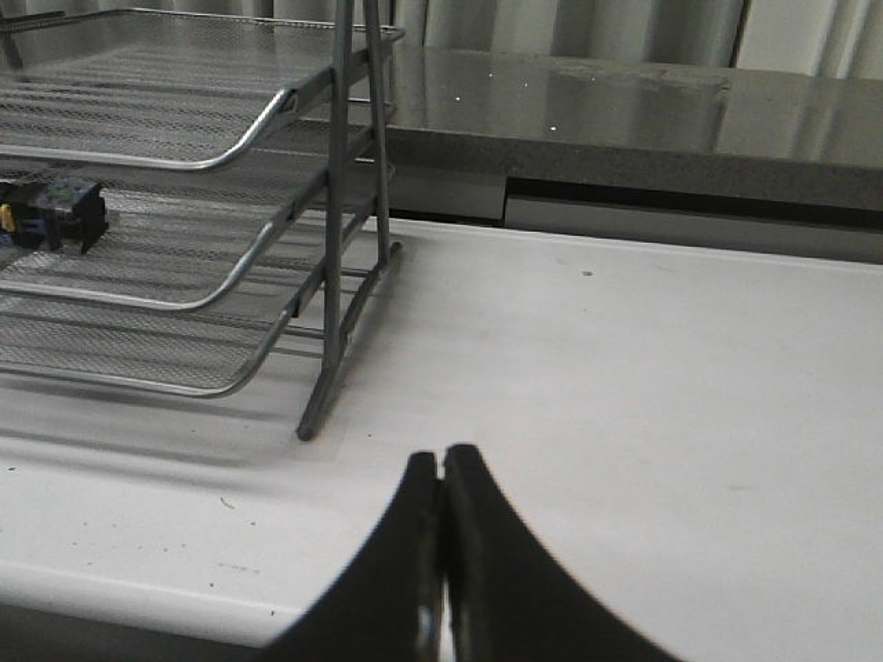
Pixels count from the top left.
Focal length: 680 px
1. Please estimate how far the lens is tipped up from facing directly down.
59 deg
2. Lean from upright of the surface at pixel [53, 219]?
3 deg
